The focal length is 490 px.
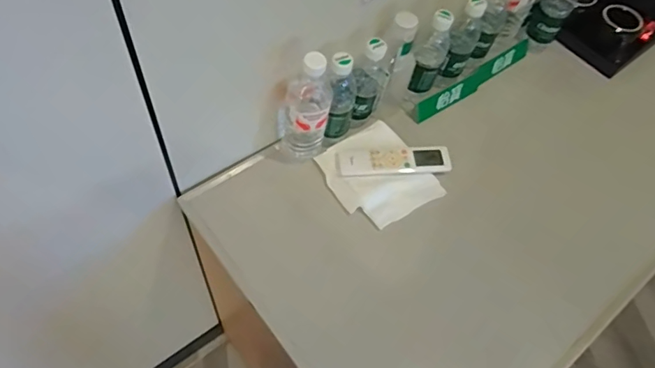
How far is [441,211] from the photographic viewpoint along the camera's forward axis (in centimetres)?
103.4

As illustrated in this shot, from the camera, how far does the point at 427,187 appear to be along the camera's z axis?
80.2 centimetres

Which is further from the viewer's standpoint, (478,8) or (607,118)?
(607,118)

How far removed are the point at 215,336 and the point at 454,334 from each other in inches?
28.17

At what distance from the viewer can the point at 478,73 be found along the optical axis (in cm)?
94.4

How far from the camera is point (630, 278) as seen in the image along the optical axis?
0.766 meters

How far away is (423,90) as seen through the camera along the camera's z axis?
0.878 meters

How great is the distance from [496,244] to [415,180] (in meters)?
0.274

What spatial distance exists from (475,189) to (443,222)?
0.311 feet

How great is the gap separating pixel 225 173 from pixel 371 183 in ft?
0.791

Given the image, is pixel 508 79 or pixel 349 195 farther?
pixel 508 79

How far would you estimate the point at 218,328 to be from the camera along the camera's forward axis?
1.334 meters

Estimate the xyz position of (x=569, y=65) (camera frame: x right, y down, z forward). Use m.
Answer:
(0.490, -0.240, 0.984)

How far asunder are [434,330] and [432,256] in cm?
14.5

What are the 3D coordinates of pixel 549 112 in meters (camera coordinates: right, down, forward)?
(0.450, -0.145, 0.987)

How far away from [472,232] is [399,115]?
11.52 inches

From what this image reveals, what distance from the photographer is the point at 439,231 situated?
3.282ft

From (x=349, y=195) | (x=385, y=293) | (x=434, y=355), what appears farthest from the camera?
(x=385, y=293)

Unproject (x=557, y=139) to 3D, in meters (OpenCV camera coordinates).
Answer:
(0.457, -0.088, 0.966)

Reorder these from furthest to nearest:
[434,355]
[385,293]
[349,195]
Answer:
[385,293] > [434,355] > [349,195]

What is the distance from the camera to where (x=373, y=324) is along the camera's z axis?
3.234 ft

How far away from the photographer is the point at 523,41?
0.978m

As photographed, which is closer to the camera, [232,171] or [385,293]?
[232,171]
